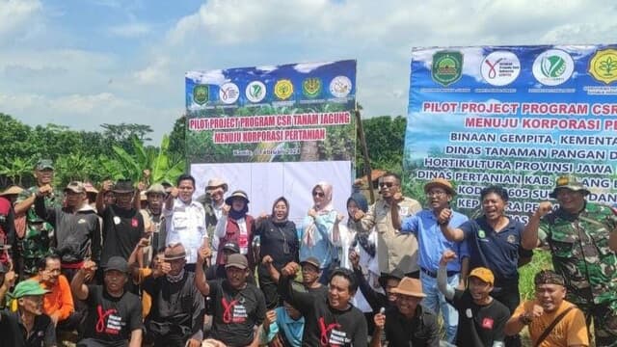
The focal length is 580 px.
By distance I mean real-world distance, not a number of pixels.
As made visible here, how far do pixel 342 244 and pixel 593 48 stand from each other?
322 centimetres

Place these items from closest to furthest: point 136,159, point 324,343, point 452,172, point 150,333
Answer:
1. point 324,343
2. point 150,333
3. point 452,172
4. point 136,159

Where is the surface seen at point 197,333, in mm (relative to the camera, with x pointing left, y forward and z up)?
(997, 5223, -1428)

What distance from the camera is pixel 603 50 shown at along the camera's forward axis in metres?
5.86

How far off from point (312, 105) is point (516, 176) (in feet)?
8.51

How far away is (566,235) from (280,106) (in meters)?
3.99

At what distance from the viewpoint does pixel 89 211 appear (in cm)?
611

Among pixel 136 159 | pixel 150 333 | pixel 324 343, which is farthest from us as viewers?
pixel 136 159

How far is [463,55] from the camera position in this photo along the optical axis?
6398 mm

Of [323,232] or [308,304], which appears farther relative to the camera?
[323,232]

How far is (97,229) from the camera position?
603 cm

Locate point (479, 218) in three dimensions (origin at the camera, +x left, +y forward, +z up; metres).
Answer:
(-1.48, 5.05, -0.39)

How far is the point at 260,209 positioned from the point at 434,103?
2.72 metres

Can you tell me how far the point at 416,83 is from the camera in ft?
21.7

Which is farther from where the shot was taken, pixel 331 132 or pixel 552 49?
pixel 331 132

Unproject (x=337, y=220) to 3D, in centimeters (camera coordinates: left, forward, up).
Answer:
(-30, 592, -47)

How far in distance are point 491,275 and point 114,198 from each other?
3.88m

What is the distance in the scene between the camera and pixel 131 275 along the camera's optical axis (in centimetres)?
539

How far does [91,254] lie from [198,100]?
3.02 m

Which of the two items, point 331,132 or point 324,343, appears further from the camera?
point 331,132

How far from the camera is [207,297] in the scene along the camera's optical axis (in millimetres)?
5348

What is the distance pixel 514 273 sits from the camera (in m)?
4.83

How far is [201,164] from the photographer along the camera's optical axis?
27.2ft
